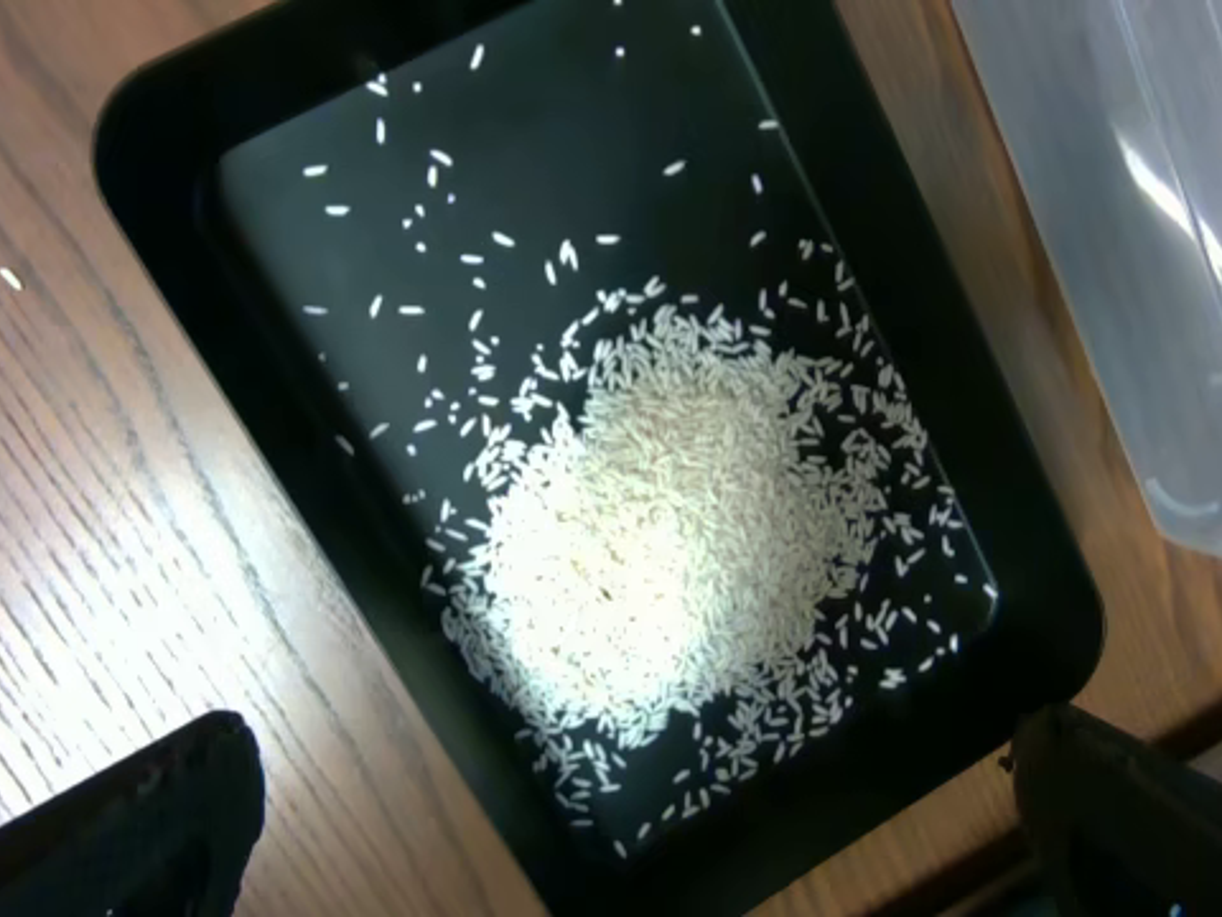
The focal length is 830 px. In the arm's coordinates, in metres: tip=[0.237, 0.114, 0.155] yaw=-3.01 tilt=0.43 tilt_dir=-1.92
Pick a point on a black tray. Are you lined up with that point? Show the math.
Black tray: pixel (296, 54)
Where the gripper would land: (520, 529)
Error right in the image ≈ -0.058 m
Error up in the image ≈ 0.126 m
Image right, in the arm's axes = (cos(yaw), sin(yaw)) = (cos(-3.01), sin(-3.01)) = (-0.991, -0.131)
Image up, in the arm's axes = (-sin(yaw), cos(yaw)) = (0.131, -0.991)
Move = error right × image right + error up × image up = -0.058 × (-0.991, -0.131) + 0.126 × (0.131, -0.991) = (0.074, -0.117) m
Target = tip + move = (0.237, 0.114) + (0.074, -0.117) = (0.311, -0.003) m
Length of the move = √(0.074² + (-0.117)²) = 0.138 m
Lined up (within 0.02 m)? 0.138 ≥ 0.02, so no
